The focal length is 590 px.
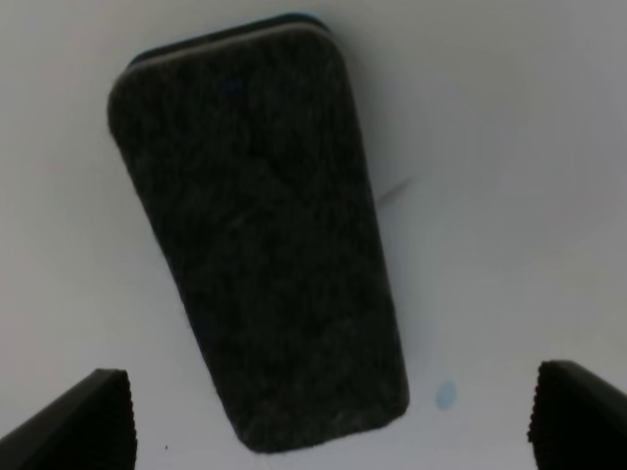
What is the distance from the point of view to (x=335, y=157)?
133 millimetres

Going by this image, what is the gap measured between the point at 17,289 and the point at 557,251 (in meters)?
0.148

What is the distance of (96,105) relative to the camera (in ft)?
0.449

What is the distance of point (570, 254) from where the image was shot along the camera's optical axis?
174mm

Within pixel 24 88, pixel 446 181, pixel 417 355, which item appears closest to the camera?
pixel 24 88

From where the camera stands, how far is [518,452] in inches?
8.23

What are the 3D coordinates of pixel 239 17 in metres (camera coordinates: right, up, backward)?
(-0.016, 0.047, -0.133)

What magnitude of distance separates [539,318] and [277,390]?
0.084 m

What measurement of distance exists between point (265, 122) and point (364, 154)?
2.5 cm

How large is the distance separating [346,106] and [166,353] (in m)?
0.089

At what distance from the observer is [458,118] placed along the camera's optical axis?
150 mm

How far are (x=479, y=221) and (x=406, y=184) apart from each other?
0.025m

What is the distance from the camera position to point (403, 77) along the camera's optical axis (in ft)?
0.471

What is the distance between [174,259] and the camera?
0.139m

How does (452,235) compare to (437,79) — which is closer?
(437,79)

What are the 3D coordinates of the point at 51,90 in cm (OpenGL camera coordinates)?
(-5.8, 3.1, -13.4)

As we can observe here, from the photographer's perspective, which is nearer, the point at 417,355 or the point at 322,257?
the point at 322,257

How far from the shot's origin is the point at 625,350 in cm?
19.3

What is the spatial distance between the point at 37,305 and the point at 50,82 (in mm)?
59

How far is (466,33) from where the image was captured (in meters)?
0.141

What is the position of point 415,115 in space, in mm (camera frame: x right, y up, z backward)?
(26, 29, -148)

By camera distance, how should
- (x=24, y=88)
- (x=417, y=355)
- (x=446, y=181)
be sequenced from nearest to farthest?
(x=24, y=88), (x=446, y=181), (x=417, y=355)
